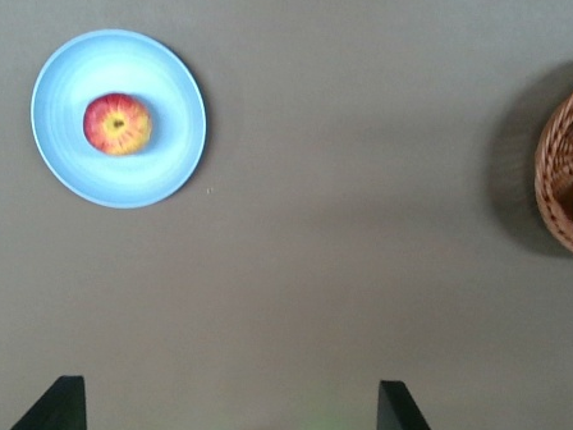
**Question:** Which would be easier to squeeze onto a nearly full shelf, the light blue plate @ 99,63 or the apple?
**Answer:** the apple

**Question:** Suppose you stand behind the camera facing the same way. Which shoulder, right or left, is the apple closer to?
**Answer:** left

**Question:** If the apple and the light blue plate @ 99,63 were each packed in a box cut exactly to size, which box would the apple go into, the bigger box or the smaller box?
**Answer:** the smaller box

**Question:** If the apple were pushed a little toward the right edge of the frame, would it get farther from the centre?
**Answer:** no

